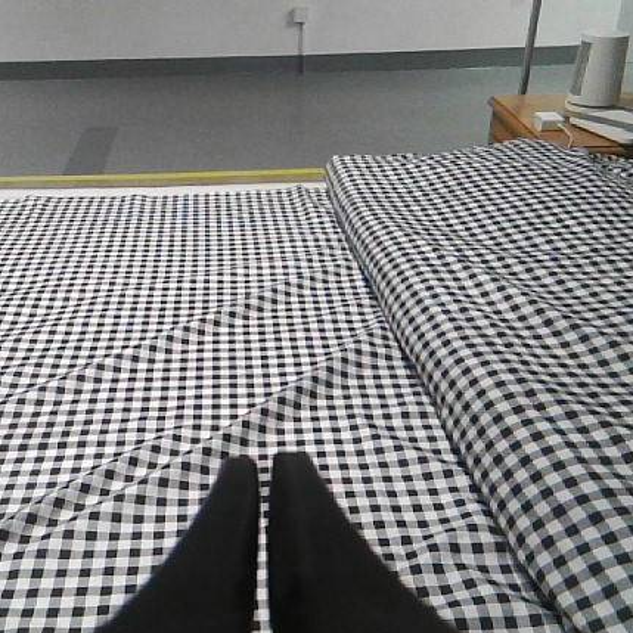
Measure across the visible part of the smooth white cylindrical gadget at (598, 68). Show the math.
True size ≈ 11.2 cm
Opposite edges: (576, 65), (622, 72)
Size in the image = √((622 − 576)² + (72 − 65)²) = 47 px
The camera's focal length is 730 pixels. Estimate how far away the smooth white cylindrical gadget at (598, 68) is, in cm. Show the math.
Depth = focal length × true size ÷ size in the image = 730 × 11.2 ÷ 47 = 174.0 cm
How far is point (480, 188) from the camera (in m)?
1.213
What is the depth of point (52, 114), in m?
3.869
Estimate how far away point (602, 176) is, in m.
1.198
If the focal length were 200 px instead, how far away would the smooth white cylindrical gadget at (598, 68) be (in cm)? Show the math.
Depth = focal length × true size ÷ size in the image = 200 × 11.2 ÷ 47 = 47.7 cm
